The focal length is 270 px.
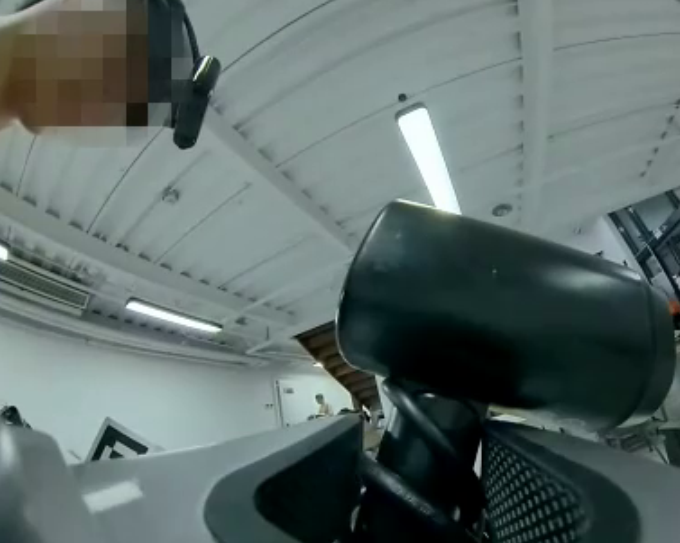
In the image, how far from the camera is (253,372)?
5.269 m

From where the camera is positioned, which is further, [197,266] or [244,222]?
[197,266]

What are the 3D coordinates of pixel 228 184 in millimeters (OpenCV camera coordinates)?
(-889, -666, 2152)

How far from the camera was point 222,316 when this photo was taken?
4002 mm

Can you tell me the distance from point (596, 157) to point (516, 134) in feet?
3.683

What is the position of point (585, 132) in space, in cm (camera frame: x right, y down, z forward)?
(211.2, -136.3, 168.2)

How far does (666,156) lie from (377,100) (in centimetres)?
348.5

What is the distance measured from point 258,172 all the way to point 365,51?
1.034 metres

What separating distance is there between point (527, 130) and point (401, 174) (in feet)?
3.616

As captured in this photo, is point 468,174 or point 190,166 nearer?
point 190,166

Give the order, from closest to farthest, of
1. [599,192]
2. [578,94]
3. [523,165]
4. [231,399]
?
[578,94] → [523,165] → [599,192] → [231,399]

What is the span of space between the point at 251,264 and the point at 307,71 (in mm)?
2090

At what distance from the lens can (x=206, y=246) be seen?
2.753 metres

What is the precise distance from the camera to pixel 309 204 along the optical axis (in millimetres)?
2384

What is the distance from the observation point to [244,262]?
306.3 cm

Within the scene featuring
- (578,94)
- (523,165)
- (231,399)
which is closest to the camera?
(578,94)

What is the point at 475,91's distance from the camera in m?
1.533

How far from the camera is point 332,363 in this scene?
498.4 centimetres

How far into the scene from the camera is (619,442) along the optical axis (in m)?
1.212

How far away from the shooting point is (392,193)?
239.8 cm

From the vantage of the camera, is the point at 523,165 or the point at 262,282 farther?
the point at 262,282

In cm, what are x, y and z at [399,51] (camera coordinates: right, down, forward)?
(26.1, -129.7, 135.3)

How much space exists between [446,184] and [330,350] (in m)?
3.736
